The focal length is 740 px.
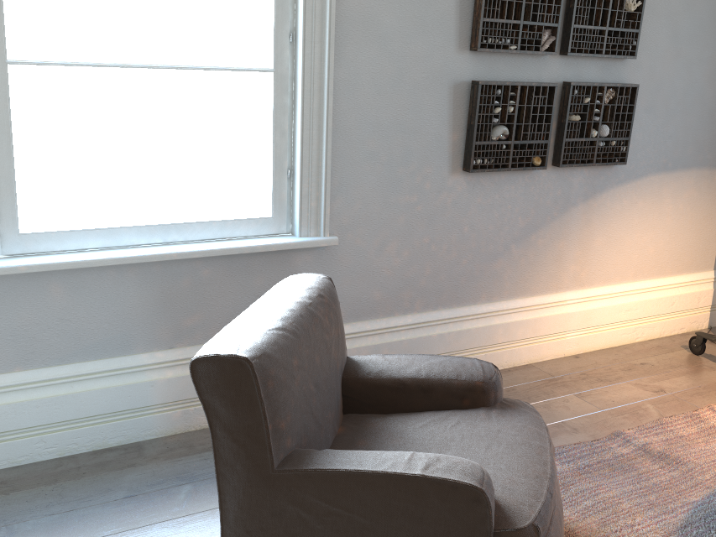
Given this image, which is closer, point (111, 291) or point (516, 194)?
point (111, 291)

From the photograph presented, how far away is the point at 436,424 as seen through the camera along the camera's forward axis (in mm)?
2314

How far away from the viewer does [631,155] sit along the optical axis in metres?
3.98

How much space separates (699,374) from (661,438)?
37.1 inches

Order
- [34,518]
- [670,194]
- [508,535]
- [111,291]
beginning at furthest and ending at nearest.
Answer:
1. [670,194]
2. [111,291]
3. [34,518]
4. [508,535]

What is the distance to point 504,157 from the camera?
3.49 metres

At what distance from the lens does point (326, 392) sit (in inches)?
87.7

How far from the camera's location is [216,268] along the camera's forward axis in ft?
9.85

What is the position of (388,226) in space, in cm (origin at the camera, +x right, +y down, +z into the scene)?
(14, -19, 335)

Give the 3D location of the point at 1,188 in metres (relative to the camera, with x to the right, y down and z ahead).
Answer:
(-1.25, -0.28, 2.58)

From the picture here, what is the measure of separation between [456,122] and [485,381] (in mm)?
1437

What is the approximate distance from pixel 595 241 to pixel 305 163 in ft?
5.88

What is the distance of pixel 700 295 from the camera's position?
4489mm

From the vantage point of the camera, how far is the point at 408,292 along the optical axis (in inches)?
137

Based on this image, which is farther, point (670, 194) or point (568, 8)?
point (670, 194)

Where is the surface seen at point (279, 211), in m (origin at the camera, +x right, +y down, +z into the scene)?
(-0.33, -0.24, 3.11)

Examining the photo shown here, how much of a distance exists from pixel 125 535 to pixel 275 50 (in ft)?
6.06

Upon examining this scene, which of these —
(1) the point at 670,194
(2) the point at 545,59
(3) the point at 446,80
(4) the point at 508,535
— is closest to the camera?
(4) the point at 508,535

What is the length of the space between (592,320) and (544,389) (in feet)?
2.21

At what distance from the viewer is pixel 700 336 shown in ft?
13.4

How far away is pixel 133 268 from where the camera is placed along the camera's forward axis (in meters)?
2.84

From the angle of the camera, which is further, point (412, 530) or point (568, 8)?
point (568, 8)

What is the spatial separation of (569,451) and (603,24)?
6.71ft
